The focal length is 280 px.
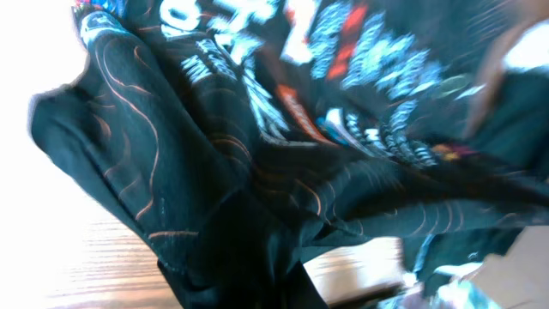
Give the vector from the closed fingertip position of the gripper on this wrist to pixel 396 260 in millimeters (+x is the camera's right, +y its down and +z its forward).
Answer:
(268, 198, 514)

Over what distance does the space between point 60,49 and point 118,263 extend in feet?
0.711

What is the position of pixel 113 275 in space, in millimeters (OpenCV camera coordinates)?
(-177, 132, 301)

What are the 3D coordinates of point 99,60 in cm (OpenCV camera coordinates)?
(-13.2, -7.1, 20.8)

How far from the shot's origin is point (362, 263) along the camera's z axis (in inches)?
21.35

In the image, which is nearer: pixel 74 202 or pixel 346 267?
pixel 74 202

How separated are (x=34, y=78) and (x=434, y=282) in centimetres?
86.0

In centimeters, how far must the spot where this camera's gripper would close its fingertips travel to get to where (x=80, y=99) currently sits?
21.0

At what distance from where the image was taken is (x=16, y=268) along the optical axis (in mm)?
252

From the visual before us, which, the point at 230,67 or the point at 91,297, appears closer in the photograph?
the point at 230,67

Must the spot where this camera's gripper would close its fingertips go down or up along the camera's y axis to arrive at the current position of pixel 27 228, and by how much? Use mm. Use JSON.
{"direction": "down", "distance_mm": 31}

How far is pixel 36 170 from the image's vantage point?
0.227 metres

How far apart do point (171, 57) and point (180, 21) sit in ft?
0.101

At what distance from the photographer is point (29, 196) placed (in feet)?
0.763

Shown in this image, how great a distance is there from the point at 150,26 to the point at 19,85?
104mm

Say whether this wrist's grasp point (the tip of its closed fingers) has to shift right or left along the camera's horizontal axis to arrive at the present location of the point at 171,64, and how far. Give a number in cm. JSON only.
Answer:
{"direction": "left", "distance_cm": 8.9}

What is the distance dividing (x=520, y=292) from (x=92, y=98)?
3.284 feet

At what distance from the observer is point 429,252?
650 mm

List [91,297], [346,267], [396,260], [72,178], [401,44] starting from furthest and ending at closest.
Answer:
[396,260] → [346,267] → [401,44] → [91,297] → [72,178]

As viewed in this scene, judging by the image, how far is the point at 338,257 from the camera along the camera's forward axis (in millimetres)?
496

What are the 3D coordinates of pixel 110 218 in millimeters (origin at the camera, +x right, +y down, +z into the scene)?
(-163, 62, 272)

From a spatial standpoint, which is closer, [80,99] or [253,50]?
[80,99]

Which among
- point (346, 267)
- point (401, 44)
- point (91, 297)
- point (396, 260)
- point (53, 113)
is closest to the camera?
point (53, 113)

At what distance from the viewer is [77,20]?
19.9 cm

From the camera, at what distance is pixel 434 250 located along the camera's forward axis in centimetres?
65.1

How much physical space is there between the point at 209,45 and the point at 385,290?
2.160ft

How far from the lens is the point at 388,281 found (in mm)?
635
